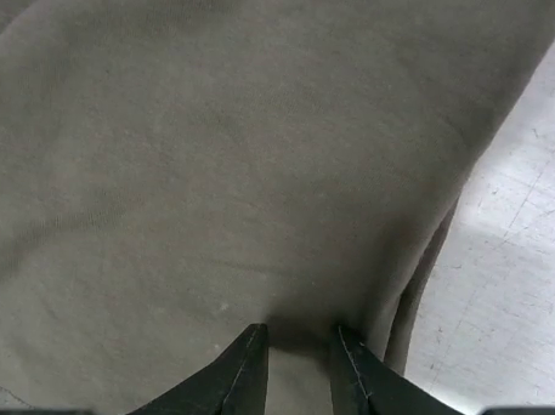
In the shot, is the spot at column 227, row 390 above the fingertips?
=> No.
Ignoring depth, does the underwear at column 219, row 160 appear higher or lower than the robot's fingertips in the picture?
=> Higher.
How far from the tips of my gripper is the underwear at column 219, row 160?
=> 55 mm.
